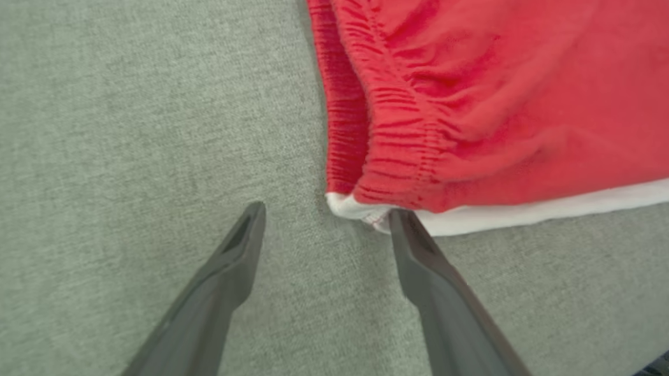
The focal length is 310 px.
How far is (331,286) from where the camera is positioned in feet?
0.34

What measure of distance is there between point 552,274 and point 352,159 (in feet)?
0.30

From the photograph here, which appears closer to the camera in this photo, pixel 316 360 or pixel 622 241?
pixel 316 360

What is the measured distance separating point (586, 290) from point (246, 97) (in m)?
0.15

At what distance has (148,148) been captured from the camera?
0.337 feet

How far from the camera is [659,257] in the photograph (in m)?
0.14

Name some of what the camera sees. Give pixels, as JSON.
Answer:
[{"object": "waistband", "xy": [388, 124]}]

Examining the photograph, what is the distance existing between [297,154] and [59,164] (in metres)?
0.08

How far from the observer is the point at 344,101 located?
11.4 cm

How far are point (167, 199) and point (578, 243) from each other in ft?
0.51

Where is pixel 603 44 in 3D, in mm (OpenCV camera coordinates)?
(126, -68, 145)

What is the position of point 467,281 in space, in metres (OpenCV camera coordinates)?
(0.048, 0.034, 0.115)

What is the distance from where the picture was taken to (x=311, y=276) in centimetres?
10.4

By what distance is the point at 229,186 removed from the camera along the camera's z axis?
0.10 meters

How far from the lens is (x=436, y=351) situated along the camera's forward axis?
69 mm

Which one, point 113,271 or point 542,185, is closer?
point 113,271

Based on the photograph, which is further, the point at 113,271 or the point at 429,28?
the point at 429,28

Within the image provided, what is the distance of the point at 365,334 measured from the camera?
104 millimetres
